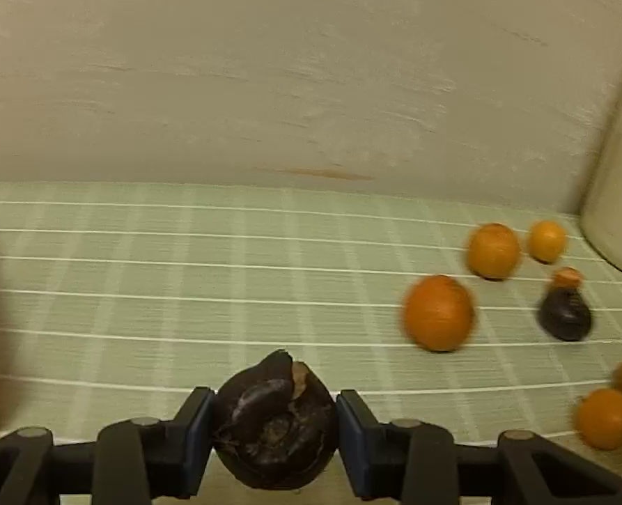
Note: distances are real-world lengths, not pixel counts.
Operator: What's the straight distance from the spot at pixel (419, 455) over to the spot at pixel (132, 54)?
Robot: 360 mm
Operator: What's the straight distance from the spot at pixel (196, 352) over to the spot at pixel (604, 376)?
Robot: 239 mm
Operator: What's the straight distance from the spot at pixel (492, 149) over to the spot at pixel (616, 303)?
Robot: 173 mm
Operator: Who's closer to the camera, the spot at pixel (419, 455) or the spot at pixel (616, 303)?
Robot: the spot at pixel (419, 455)
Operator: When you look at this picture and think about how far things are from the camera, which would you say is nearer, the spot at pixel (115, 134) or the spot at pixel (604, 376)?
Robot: the spot at pixel (604, 376)
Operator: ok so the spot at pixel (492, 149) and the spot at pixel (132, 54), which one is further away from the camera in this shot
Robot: the spot at pixel (492, 149)
